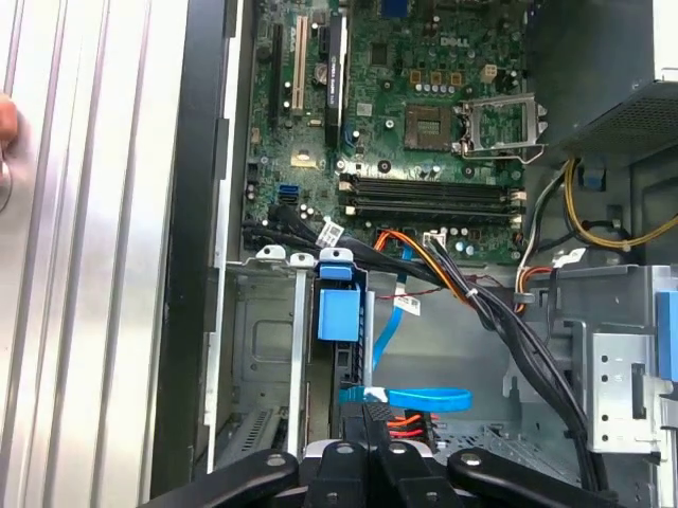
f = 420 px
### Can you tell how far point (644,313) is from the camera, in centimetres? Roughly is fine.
23 cm.

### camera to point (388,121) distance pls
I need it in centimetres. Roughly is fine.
37 cm.

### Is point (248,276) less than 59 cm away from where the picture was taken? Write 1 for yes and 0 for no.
1

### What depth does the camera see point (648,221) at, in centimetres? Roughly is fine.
36 cm.

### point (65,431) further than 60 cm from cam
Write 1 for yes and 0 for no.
0

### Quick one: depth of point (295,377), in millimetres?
218 mm.

